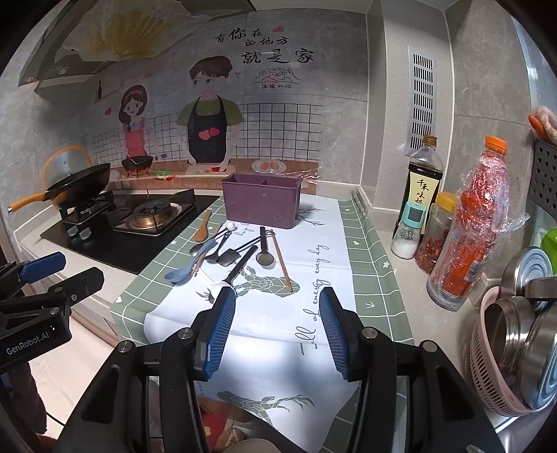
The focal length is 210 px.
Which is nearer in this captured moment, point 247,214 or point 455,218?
point 455,218

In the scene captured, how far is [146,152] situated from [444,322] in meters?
1.10

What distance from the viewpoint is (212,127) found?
664 millimetres

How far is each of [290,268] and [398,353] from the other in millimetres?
323

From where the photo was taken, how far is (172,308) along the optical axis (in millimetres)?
288

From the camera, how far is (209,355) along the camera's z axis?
0.223 ft

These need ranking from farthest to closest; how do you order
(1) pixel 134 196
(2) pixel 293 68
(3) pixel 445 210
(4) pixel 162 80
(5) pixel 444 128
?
(1) pixel 134 196, (4) pixel 162 80, (2) pixel 293 68, (5) pixel 444 128, (3) pixel 445 210

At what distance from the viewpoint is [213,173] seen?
2.474 feet

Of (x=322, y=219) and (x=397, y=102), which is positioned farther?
(x=322, y=219)

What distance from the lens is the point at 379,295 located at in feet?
1.04

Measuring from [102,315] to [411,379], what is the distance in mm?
454

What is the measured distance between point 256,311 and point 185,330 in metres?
0.23

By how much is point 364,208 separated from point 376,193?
60 millimetres

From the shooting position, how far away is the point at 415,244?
0.39m

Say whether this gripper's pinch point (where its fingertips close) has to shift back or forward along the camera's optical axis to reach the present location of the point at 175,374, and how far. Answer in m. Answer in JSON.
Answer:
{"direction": "back", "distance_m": 0.077}

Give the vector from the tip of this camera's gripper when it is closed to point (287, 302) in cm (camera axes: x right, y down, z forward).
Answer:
(1.4, 6.3, 18.7)

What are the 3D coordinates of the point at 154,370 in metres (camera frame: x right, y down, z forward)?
(-0.048, 0.052, 0.061)

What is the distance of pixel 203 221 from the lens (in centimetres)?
52.9

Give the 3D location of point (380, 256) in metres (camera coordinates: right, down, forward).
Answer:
(0.206, 0.039, 0.394)

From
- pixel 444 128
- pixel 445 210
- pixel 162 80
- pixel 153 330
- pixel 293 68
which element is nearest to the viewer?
pixel 153 330

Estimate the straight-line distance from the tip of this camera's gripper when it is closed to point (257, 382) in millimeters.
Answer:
159

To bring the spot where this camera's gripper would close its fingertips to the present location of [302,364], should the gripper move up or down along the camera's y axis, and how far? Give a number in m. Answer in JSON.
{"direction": "down", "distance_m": 0.107}

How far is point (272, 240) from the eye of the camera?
0.47 meters

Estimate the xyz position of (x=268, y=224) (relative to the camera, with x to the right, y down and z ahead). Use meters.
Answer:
(-0.022, -0.031, 0.524)

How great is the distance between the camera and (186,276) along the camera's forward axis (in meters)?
0.35

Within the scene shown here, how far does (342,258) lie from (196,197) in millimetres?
526

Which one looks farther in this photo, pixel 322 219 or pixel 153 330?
pixel 322 219
